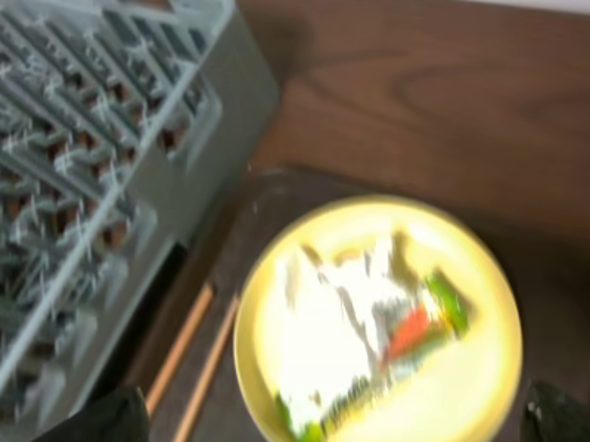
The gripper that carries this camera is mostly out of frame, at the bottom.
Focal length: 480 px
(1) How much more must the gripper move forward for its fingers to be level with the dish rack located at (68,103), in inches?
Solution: 14.6 in.
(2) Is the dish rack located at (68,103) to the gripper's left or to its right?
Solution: Left.
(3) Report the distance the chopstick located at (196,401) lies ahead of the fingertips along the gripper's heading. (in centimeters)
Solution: 18.7 cm.
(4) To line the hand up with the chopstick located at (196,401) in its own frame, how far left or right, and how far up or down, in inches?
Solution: 3.6 in to the left; 6.5 in down.
